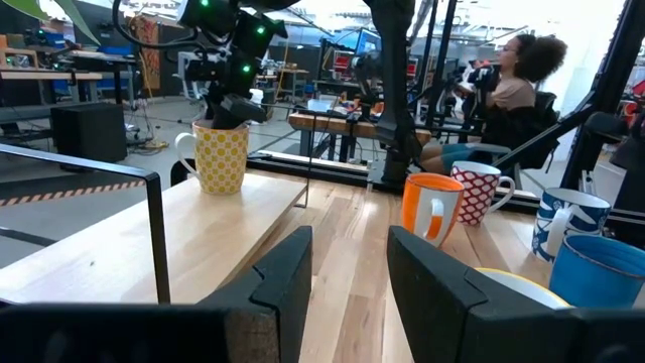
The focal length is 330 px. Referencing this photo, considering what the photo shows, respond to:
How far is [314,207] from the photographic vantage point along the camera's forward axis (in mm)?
626

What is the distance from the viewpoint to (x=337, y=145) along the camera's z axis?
215.7 cm

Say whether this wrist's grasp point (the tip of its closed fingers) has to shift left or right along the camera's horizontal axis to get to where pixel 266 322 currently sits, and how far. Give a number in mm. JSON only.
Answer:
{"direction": "left", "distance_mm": 19}

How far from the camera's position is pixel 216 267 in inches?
13.35

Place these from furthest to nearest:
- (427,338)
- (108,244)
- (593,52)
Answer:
(593,52)
(108,244)
(427,338)

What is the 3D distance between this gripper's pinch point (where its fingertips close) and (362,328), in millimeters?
266

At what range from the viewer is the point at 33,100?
10.950 feet

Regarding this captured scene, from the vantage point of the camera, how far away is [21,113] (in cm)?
307.4

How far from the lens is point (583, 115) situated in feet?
2.065

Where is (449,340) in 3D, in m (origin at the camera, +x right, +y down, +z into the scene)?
(0.025, 0.032, 0.066)

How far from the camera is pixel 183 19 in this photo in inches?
17.00

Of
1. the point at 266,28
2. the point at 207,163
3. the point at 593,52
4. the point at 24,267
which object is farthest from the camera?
the point at 593,52

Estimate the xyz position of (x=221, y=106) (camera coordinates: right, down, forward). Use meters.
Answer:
(-0.153, -0.116, 0.483)

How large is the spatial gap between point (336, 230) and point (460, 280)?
0.481m

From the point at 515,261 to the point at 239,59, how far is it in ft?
1.698

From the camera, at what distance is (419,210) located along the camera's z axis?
48.4cm

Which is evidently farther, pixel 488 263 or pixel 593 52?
pixel 593 52

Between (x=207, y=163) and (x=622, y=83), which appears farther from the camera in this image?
(x=622, y=83)

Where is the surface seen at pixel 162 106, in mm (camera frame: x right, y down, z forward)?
(-2493, -1206, 5003)

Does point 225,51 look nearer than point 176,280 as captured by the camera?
No

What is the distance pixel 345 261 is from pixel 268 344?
1.363 feet

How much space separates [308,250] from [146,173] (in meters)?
0.149

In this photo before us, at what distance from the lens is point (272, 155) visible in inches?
34.51

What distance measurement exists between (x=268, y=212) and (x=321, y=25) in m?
4.014

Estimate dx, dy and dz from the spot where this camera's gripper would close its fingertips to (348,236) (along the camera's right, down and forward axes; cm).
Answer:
(2.8, 6.4, 41.8)

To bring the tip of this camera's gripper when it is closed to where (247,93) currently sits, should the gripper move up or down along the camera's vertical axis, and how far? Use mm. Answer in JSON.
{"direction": "up", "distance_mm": 159}

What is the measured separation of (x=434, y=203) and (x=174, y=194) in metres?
0.391
